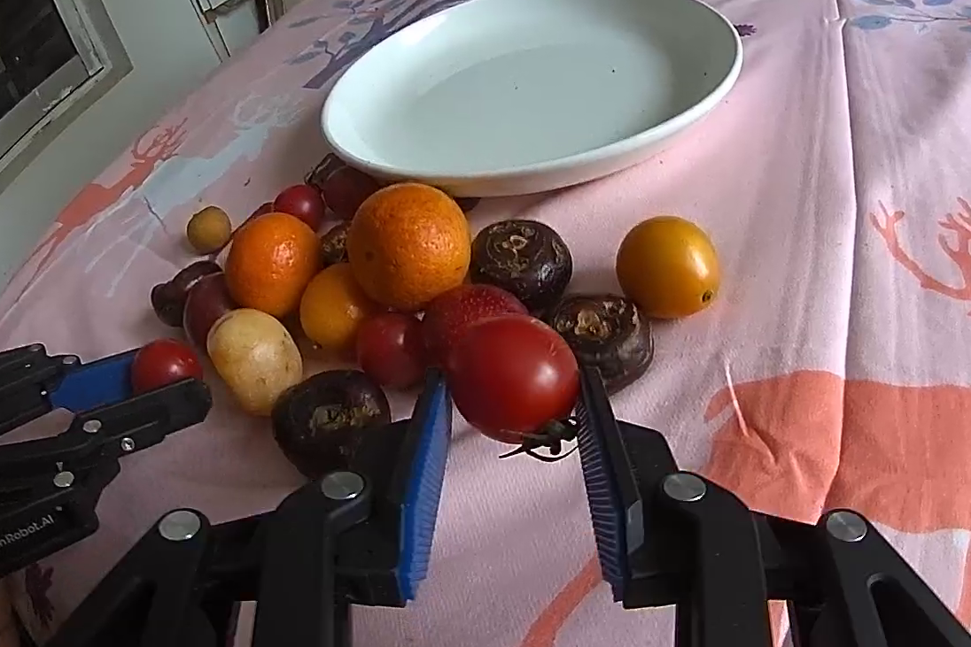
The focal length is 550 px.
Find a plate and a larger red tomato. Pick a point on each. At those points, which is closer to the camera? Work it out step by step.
Plate: pixel (531, 85), depth ≈ 34.4 cm
Larger red tomato: pixel (514, 373), depth ≈ 11.2 cm
Compare the depths: 11.2 < 34.4
Closer: larger red tomato
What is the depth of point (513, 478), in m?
0.163
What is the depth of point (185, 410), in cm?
16.3
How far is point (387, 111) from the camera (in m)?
0.351
